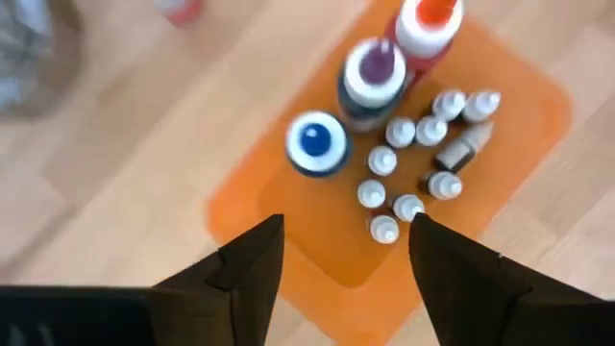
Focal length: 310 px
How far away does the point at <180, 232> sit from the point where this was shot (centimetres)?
About 24.9 centimetres from the camera.
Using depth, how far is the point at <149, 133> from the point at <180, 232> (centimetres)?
Approximately 8.4 centimetres.
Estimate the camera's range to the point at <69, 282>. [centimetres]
Close to 25.3 centimetres.
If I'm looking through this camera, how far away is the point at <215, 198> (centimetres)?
Roughly 24.7 centimetres.
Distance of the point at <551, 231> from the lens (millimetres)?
About 234 millimetres.
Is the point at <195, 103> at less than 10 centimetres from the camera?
no
